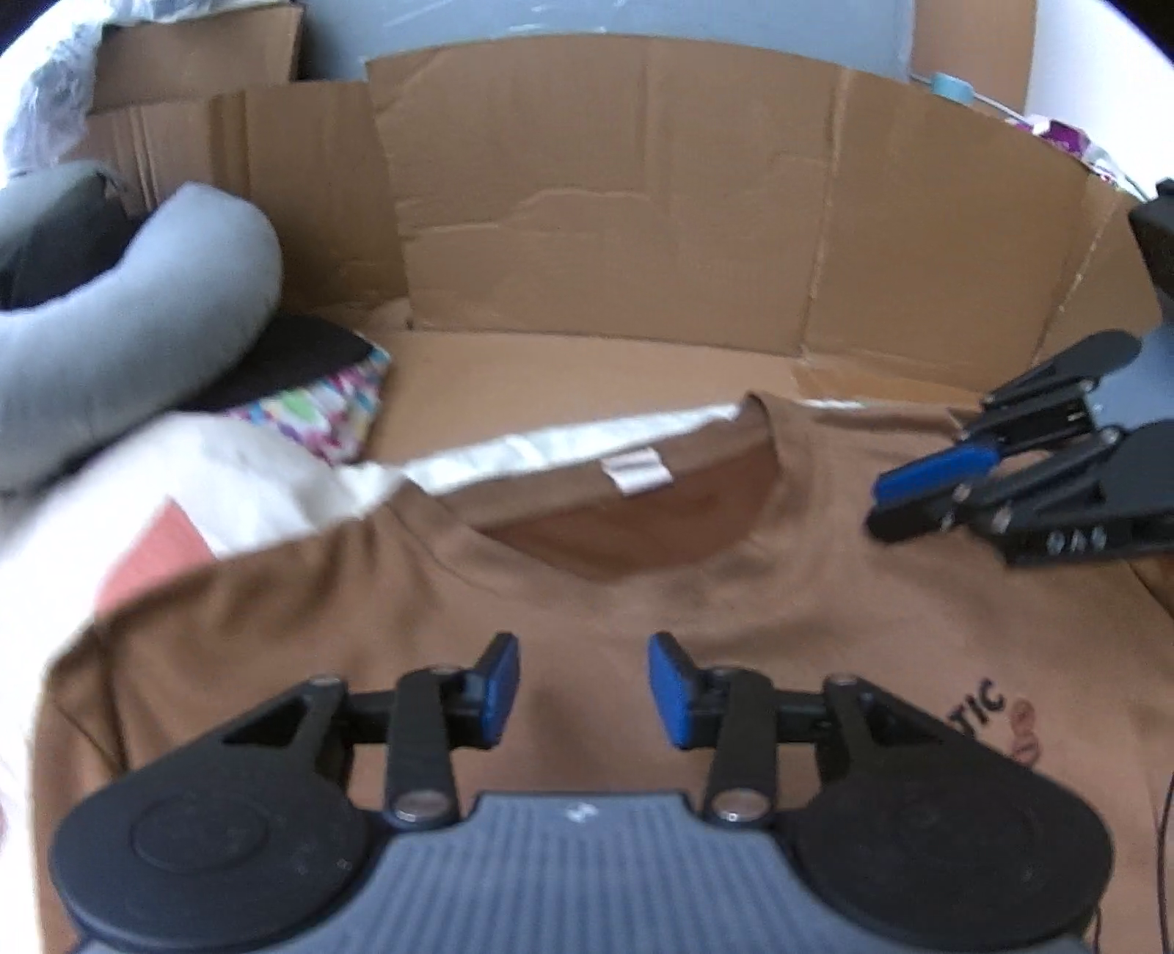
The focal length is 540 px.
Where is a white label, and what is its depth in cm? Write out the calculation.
Pixel: (636, 470)
Edges: (611, 479), (664, 464)
Span in pixels = √((664 - 611)² + (479 - 464)²) = 55 px
Physical span ≈ 2.6 cm
Depth = focal length · physical span / span in pixels = 540 · 2.6 / 55 = 25.5 cm
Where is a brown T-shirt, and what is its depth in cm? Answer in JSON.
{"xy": [587, 602], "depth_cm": 20.1}
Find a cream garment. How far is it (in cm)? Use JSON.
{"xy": [242, 485], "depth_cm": 19.8}
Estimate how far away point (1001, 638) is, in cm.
18.2
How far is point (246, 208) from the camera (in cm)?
24.5
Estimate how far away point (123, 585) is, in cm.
15.6
